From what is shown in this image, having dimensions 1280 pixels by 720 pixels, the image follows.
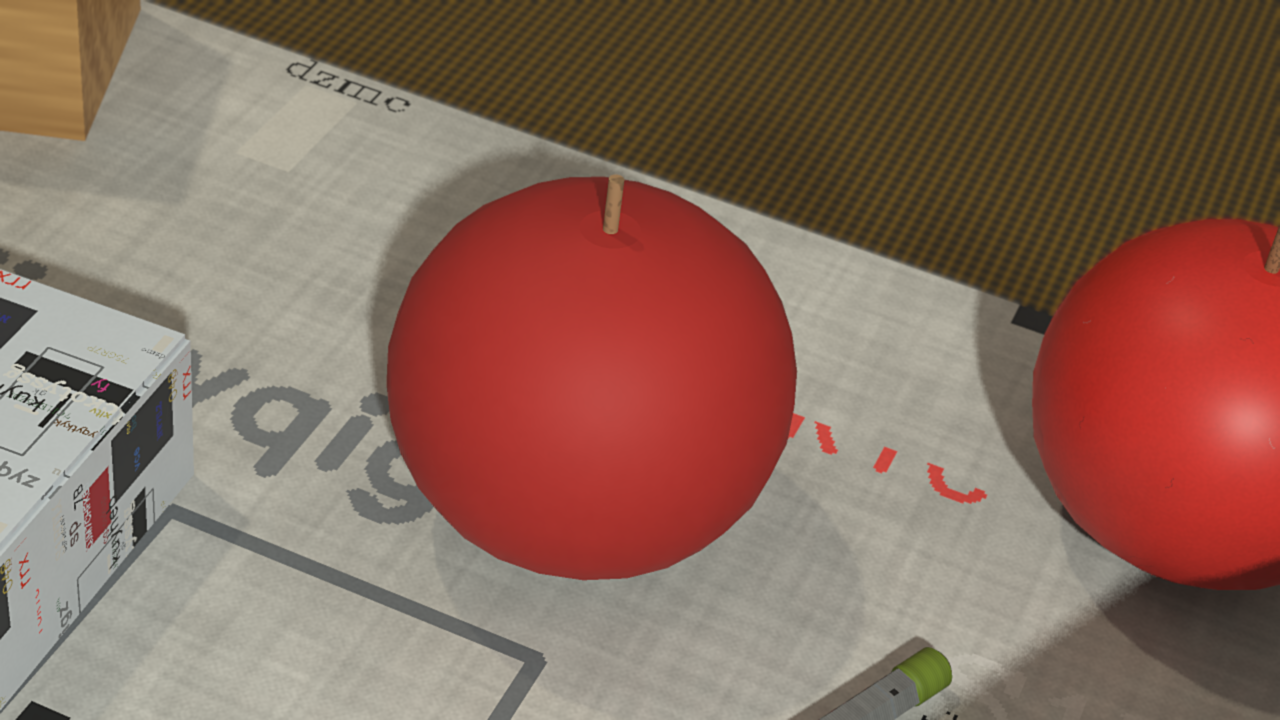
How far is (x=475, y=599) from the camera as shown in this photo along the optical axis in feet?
1.314

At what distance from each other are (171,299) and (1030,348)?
0.562 feet

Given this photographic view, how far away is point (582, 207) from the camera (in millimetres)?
382

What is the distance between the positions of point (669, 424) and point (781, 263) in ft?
0.395

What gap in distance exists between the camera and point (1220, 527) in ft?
1.272

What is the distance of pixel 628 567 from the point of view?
384 millimetres

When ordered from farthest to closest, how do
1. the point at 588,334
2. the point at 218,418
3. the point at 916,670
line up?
1. the point at 218,418
2. the point at 916,670
3. the point at 588,334

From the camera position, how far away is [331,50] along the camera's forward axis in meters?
1.722

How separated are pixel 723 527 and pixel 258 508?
8.5 centimetres

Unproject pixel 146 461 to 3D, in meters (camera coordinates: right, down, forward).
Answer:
(-0.084, 0.017, 0.394)

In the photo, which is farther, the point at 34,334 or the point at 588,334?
the point at 34,334

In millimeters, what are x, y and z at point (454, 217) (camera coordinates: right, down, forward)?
(-38, -30, 481)

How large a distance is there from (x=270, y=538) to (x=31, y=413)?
5.1 centimetres

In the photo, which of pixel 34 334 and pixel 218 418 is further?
pixel 218 418

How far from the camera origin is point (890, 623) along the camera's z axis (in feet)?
1.335

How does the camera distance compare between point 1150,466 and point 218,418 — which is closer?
point 1150,466

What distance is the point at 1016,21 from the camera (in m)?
1.856

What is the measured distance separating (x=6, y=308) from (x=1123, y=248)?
0.639 feet

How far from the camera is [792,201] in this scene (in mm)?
1641

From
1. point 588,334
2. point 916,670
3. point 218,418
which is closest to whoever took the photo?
point 588,334

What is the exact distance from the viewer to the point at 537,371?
36.5 cm

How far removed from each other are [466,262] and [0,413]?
0.260 feet

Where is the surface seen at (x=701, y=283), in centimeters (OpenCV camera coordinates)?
(1.0, -1.2, 37.4)
